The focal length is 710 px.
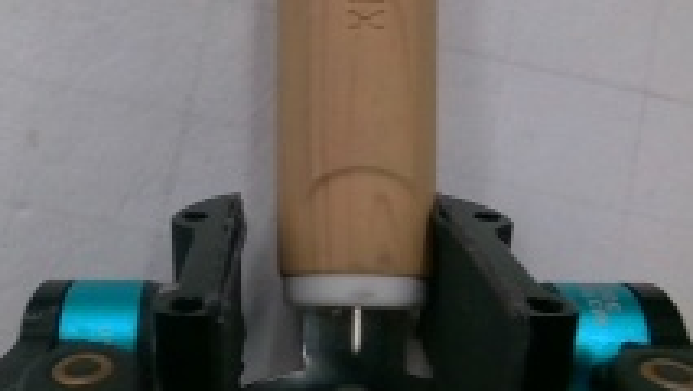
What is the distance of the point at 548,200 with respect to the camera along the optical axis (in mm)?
114

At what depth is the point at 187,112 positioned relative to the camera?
0.355ft

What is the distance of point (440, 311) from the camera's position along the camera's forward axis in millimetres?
87

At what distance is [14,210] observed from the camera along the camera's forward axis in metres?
0.10

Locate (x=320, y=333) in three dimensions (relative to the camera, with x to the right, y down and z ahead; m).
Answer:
(-0.003, 0.017, 0.087)

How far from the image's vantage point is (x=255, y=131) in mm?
109

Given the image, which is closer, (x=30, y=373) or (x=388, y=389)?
(x=30, y=373)

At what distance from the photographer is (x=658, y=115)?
0.12 m

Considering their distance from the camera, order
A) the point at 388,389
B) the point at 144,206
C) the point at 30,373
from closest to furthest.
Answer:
1. the point at 30,373
2. the point at 388,389
3. the point at 144,206

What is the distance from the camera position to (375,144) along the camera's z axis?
3.43 inches

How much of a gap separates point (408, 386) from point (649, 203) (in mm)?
54

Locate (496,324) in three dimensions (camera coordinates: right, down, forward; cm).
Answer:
(1.5, 1.3, 7.2)

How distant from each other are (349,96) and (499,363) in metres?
0.04

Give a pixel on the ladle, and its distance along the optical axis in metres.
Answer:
(353, 76), 0.087 metres

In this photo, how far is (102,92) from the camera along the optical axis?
0.350 feet

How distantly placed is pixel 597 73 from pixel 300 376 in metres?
0.07

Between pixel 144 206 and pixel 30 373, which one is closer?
pixel 30 373

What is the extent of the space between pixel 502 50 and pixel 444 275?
0.150 feet
